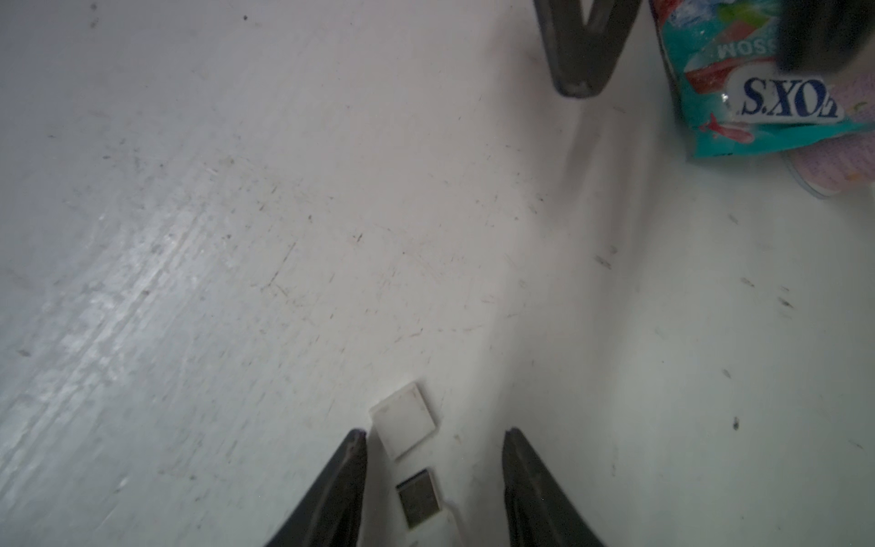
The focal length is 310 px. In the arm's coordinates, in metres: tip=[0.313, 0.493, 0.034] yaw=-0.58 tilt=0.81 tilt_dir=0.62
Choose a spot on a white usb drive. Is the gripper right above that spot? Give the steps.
White usb drive: at (420, 500)
Going straight down, the gripper lands at: (425, 438)
Gap right in the image ~ 0.000 m
Gap up in the image ~ -0.018 m
Image right, in the arm's axes = (cos(yaw), sin(yaw)) = (cos(-0.58), sin(-0.58)) = (0.836, -0.548)
Image up, in the arm's axes = (-sin(yaw), cos(yaw)) = (0.548, 0.836)
Move = gap right * image right + gap up * image up = 0.000 * (0.836, -0.548) + (-0.018) * (0.548, 0.836) = (-0.010, -0.015) m
Target = tip + move = (0.313, 0.493) + (-0.010, -0.015) = (0.303, 0.478) m
Distance to move = sqrt((-0.010)**2 + (-0.015)**2) = 0.018 m
Lined up (within 0.02 m)? 0.018 < 0.02, so yes
